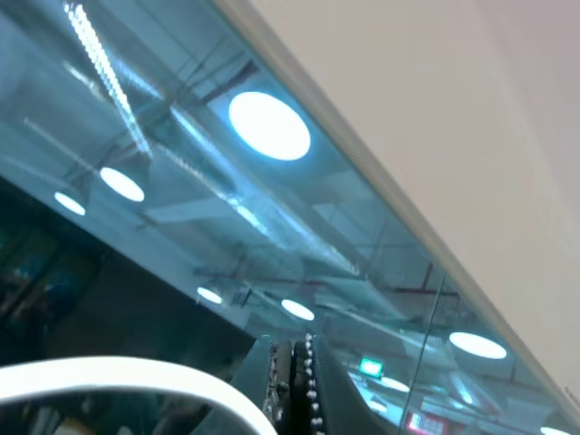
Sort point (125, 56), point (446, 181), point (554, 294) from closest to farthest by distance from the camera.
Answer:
point (446, 181) < point (554, 294) < point (125, 56)

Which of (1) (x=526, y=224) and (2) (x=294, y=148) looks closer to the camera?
(1) (x=526, y=224)

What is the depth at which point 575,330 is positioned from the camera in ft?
6.461

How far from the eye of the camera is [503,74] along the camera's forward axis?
1.351 meters

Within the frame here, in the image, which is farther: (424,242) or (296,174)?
(296,174)

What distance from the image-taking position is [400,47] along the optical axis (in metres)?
0.978

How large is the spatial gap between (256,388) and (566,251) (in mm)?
2226

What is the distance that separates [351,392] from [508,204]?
1.563 metres

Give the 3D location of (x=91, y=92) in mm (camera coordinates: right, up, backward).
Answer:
(-1206, 759, -2375)

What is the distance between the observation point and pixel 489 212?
1.326 meters

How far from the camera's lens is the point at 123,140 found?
2.628m

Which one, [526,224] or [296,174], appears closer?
[526,224]

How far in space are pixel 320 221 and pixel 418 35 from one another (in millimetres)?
1780

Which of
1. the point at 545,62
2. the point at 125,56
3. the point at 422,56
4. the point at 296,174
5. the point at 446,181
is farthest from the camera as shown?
the point at 296,174

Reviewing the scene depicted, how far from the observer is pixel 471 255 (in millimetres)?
1253

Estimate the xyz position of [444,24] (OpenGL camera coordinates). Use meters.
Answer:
(0.432, 0.541, -1.091)

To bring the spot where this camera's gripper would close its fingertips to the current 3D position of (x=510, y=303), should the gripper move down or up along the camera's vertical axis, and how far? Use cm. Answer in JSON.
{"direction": "down", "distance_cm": 28.9}

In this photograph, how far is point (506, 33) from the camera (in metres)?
1.270

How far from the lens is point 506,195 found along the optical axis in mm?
1406

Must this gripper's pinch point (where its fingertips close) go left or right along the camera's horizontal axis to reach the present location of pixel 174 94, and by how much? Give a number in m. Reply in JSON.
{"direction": "left", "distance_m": 0.610}

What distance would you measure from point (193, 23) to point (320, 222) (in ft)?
4.904

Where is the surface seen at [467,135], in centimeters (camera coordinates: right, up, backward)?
(54.7, 25.2, -120.5)

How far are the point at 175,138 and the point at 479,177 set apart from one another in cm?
175.7

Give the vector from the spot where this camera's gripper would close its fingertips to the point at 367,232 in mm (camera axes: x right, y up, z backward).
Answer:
(533, -69, -2592)

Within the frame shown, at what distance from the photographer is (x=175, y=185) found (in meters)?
2.760

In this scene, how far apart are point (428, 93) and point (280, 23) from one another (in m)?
0.500

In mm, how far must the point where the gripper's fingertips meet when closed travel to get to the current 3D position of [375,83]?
923
